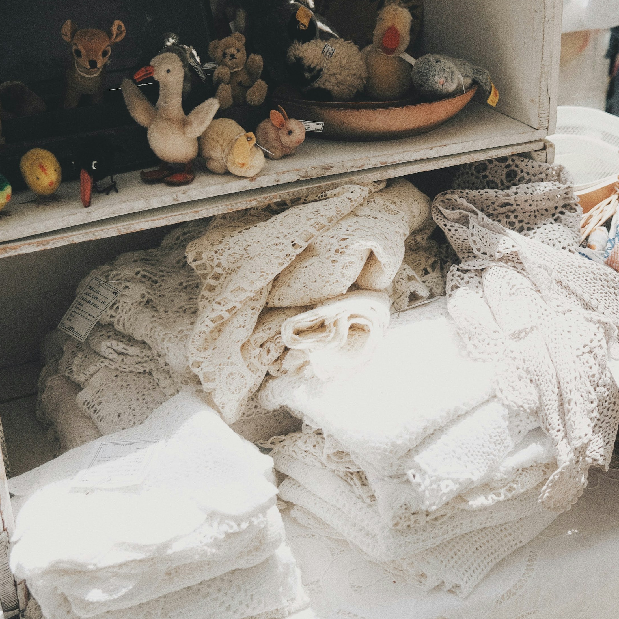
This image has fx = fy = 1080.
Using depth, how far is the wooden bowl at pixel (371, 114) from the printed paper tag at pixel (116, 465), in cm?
42 centimetres.

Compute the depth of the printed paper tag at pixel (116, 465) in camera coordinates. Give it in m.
0.98 metres.

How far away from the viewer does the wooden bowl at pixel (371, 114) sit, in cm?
108 centimetres.

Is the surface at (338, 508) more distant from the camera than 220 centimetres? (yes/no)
No.

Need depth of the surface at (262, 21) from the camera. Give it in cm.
114 centimetres.

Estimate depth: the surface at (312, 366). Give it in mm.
1038 millimetres.

